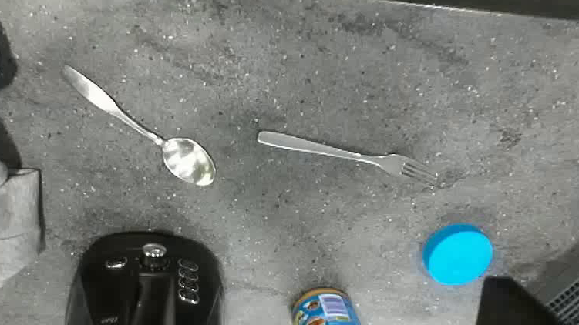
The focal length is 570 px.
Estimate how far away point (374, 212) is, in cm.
61.1
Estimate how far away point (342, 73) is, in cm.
52.9
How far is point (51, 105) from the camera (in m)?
0.526
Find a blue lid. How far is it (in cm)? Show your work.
Location: (457, 252)
Endpoints: (427, 269), (488, 239)
Size in the image = sqrt((488 - 427)**2 + (269 - 239)**2) = 68 px
Real size ~ 7.1 cm
Distance = focal length * real size / size in the image = 570 * 7.1 / 68 = 59.5 cm
